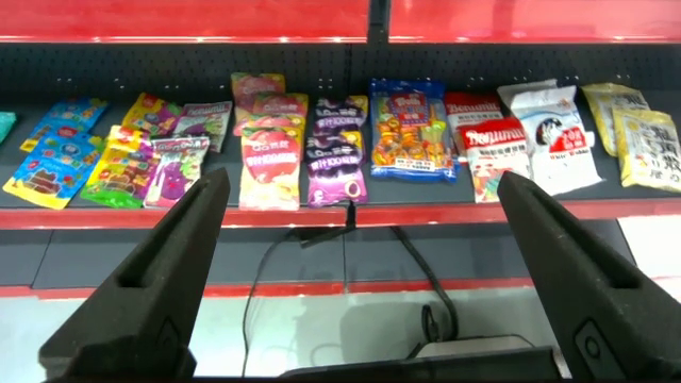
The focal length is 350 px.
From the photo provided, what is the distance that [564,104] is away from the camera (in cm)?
71.2

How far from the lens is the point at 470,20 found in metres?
0.298

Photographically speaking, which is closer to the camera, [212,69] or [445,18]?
[445,18]

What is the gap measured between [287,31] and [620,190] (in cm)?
72.1

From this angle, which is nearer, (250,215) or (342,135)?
(250,215)

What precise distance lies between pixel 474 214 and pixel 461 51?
0.326 meters

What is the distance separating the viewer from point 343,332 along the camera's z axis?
3.348 ft

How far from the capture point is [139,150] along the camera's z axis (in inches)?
26.29

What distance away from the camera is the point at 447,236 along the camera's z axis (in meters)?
1.042

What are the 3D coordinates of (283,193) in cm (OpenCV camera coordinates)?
(-10.6, -0.9, 63.5)

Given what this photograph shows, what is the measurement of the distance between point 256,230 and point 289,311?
0.259 meters

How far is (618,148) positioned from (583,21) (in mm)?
543

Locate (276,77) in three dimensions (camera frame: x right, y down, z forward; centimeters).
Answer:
(-14.0, -26.0, 74.2)

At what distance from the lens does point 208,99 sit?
2.581 ft

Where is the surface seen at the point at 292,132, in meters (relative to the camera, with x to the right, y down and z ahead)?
(-0.095, -0.127, 0.670)

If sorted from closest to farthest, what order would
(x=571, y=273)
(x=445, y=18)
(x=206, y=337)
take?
(x=571, y=273) → (x=445, y=18) → (x=206, y=337)

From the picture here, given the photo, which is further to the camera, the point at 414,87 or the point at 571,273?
the point at 414,87

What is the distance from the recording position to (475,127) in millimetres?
688

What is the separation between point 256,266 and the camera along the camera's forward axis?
98.0cm

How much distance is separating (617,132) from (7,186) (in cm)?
120.6

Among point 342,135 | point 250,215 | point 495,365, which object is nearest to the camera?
point 495,365

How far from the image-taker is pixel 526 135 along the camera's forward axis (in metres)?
0.680

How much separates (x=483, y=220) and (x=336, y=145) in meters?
0.322
